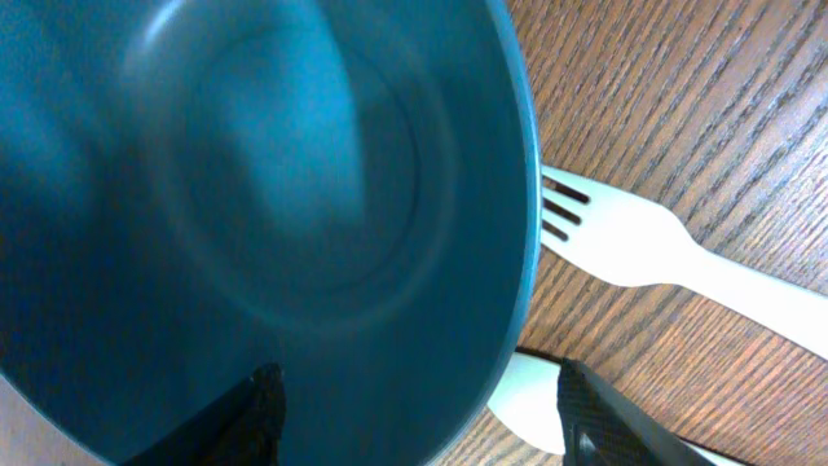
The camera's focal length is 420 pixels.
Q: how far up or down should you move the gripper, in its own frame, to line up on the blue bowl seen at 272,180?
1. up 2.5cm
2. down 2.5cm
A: 1
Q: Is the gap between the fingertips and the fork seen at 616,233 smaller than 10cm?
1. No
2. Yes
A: 2
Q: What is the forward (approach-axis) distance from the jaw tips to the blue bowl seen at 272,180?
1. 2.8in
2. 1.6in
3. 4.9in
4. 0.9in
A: 1
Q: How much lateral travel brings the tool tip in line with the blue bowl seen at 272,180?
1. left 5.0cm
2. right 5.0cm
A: 1
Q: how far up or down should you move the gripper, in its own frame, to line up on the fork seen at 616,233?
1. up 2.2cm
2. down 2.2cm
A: 1
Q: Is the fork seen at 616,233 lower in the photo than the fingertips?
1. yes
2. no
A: 2
